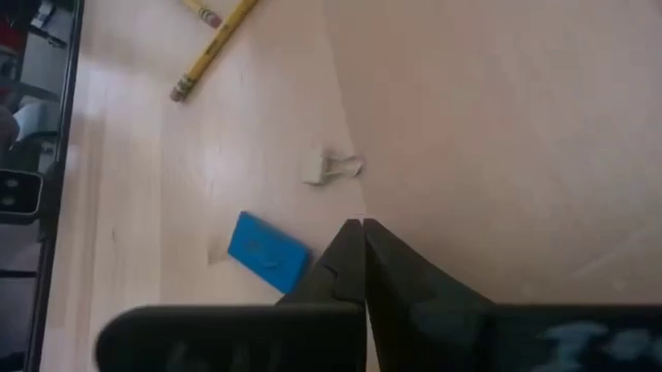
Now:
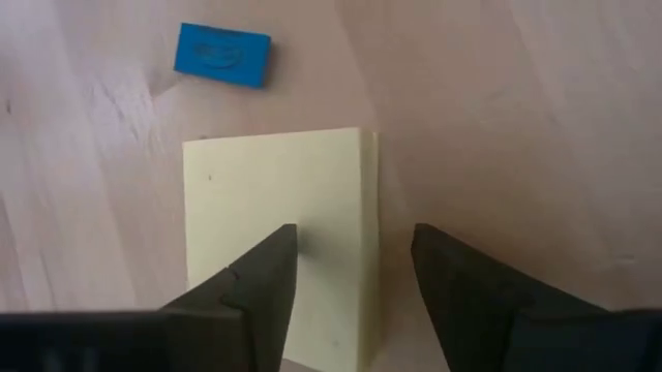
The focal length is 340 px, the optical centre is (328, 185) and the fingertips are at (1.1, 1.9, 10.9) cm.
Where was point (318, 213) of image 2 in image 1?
out of view
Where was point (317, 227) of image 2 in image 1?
out of view
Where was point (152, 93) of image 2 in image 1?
[209, 260]
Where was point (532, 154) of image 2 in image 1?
out of view
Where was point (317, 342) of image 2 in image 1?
out of view
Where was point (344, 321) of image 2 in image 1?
out of view
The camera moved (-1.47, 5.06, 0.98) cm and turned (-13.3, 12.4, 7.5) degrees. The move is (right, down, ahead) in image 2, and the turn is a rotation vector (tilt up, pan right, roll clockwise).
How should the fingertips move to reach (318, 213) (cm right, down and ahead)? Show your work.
Match in image 1: out of view, so can't triangulate
Depth by eye ~ 10.6 cm
Right of the camera = (x - centre x) * depth / focal length = (318 - 328) * 10.6 / 340 = -0.3 cm
Down from the camera = (y - centre y) * depth / focal length = (213 - 185) * 10.6 / 340 = 0.9 cm
From the fingertips = (right, down, depth) - fingertips = (-0.3, 0.9, 10.6) - (1.1, 1.9, 10.9) = (-1.4, -1.0, -0.3) cm
Is that point where the fingertips would close? maybe
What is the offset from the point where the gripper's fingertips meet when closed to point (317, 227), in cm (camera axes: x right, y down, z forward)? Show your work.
Match in image 1: out of view, so can't triangulate
Depth by eye ~ 10.6 cm
Right of the camera = (x - centre x) * depth / focal length = (317 - 328) * 10.6 / 340 = -0.3 cm
Down from the camera = (y - centre y) * depth / focal length = (227 - 185) * 10.6 / 340 = 1.3 cm
From the fingertips = (right, down, depth) - fingertips = (-0.3, 1.3, 10.6) - (1.1, 1.9, 10.9) = (-1.4, -0.6, -0.3) cm
Is that point where the fingertips would close? yes
